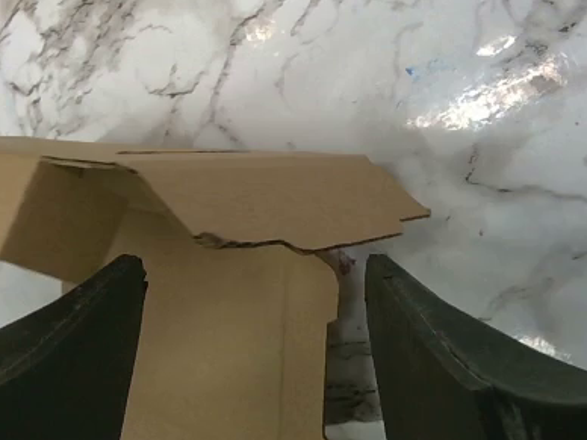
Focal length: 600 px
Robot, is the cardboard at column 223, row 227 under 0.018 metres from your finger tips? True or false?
false

